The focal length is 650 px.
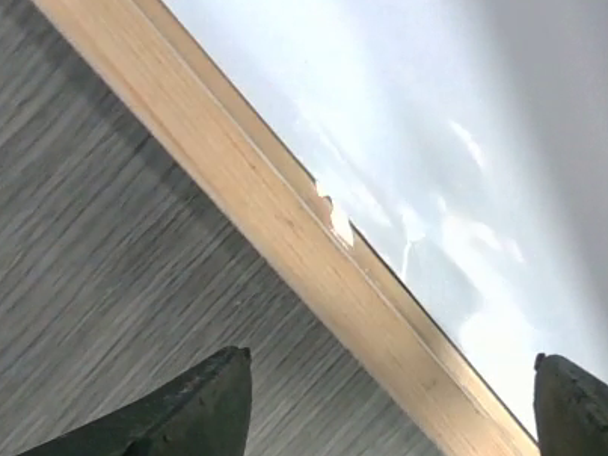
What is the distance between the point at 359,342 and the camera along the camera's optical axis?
0.16 m

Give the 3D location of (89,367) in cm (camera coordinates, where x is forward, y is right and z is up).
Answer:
(17.5, -5.5, -3.6)

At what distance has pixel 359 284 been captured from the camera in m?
0.16

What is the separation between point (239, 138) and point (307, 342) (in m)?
0.06

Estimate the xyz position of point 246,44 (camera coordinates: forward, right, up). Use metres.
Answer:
(0.160, -0.013, 0.043)

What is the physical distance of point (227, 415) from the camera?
12.9 centimetres

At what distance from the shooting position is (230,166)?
0.508 ft

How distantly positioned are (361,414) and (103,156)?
95 millimetres

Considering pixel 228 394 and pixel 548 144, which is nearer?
pixel 228 394

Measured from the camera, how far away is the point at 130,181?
168 millimetres

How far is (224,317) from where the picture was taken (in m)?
0.17

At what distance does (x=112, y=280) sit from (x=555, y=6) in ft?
0.43

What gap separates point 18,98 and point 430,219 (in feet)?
0.34

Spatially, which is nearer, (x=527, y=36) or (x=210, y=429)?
(x=210, y=429)

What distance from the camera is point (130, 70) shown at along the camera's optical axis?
14.9cm

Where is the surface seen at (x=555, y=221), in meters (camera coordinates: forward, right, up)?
(0.174, 0.070, 0.002)

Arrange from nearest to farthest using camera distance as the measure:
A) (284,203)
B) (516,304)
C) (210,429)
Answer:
(210,429)
(284,203)
(516,304)

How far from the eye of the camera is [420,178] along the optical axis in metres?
0.17

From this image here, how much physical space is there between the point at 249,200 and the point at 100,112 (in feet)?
0.14

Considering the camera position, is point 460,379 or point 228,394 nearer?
point 228,394

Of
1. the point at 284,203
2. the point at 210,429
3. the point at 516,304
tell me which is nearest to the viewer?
the point at 210,429

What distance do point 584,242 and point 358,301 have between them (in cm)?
6.8

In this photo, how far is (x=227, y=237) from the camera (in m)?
0.17
